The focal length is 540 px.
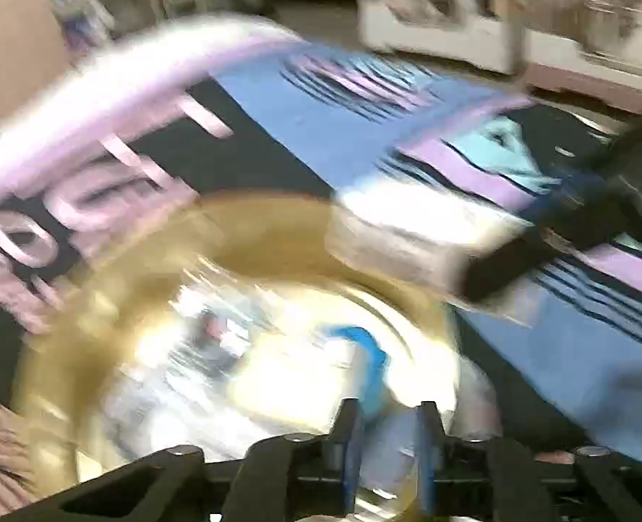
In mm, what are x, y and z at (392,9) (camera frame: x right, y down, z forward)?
(222, -870, 1713)

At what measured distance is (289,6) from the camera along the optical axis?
2.541m

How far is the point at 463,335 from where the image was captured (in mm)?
368

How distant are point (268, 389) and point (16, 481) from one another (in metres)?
0.229

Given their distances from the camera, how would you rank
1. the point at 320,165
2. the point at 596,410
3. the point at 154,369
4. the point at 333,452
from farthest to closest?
the point at 320,165 > the point at 154,369 > the point at 596,410 > the point at 333,452

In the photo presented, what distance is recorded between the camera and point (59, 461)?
1.059 feet

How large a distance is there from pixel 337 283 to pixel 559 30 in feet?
4.688

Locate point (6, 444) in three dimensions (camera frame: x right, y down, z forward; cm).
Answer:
(-26.1, 14.1, 36.6)

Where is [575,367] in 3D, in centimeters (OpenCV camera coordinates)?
(16.9, 7.1, 32.8)

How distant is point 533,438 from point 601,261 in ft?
0.544

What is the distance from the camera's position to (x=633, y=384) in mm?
306

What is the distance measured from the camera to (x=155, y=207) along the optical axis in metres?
0.537

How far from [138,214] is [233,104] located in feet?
0.697

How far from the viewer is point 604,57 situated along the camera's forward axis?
1350mm

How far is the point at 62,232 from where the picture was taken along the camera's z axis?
0.538 metres

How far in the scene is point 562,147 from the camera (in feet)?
1.637

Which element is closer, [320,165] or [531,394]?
[531,394]

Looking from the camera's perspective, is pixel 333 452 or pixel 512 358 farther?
pixel 512 358

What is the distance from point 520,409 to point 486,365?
0.041 metres

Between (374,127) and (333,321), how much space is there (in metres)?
0.298

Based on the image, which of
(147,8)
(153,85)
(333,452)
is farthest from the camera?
(147,8)

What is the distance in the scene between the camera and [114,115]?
2.286 feet
